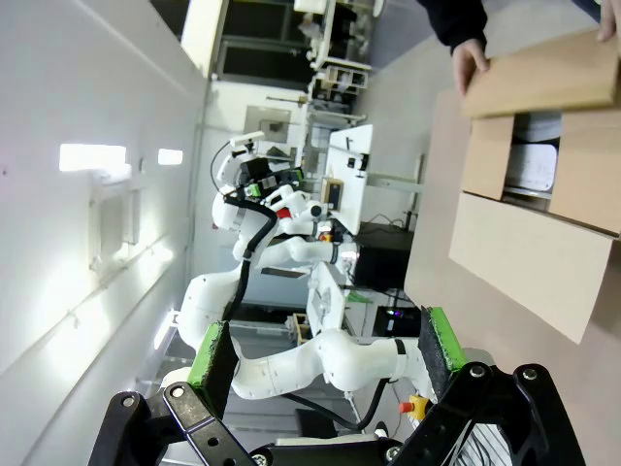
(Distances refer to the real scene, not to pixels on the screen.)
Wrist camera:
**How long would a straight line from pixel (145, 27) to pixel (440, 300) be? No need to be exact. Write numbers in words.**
Two hundred fifty-nine centimetres.

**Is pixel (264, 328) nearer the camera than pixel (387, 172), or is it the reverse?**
Pixel (387, 172).

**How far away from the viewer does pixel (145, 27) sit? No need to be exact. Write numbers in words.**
Two hundred five centimetres.

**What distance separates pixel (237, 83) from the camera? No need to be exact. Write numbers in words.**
Four hundred seventy-five centimetres.

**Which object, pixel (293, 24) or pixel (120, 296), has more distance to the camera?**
Pixel (293, 24).

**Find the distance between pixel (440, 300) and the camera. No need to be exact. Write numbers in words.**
Eighty-three centimetres.

